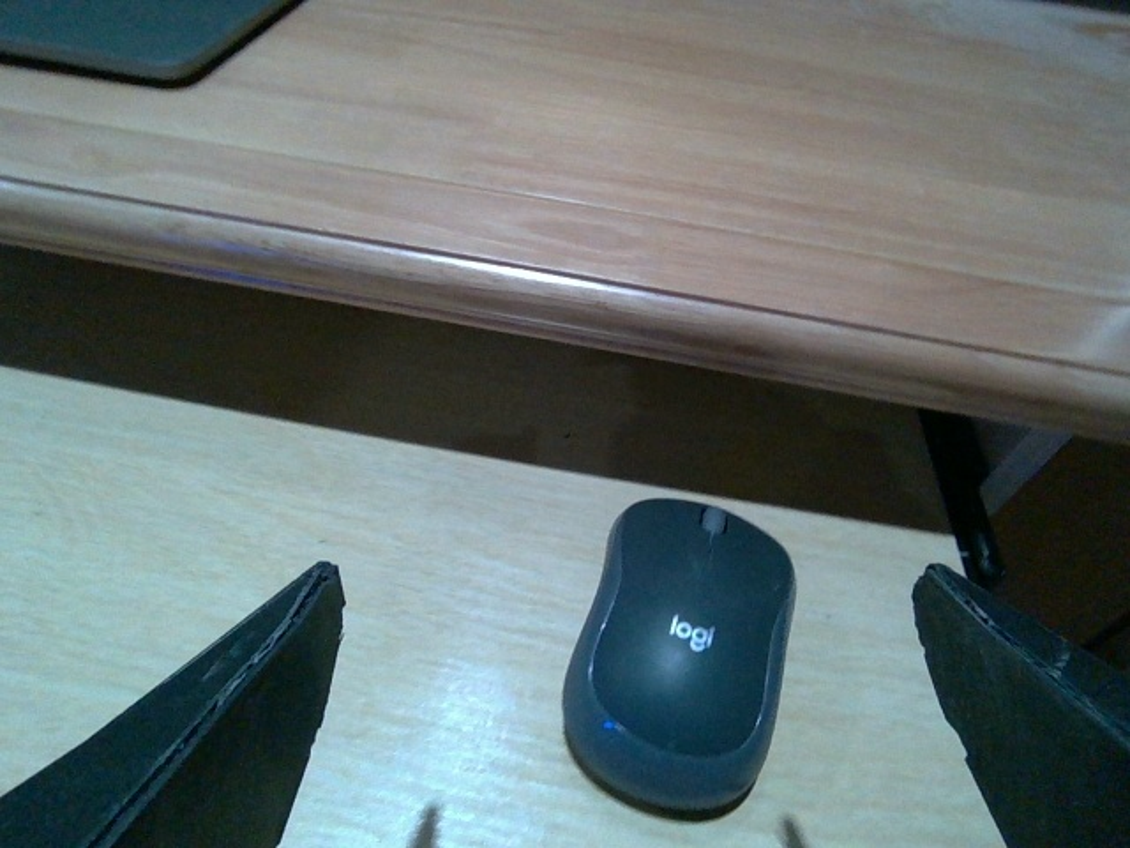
- What's the minimum gripper opening that fits around the mouse at (684, 649) in cm? Roughly is fine. Format: JSON
- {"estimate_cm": 5}
- For this image, determine the depth of the mouse at (684, 649). Use cm. Roughly is fine. Format: JSON
- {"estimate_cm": 18}
- how long is the thing, the mouse at (684, 649)
Use cm. Roughly is fine. Format: JSON
- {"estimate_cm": 8}
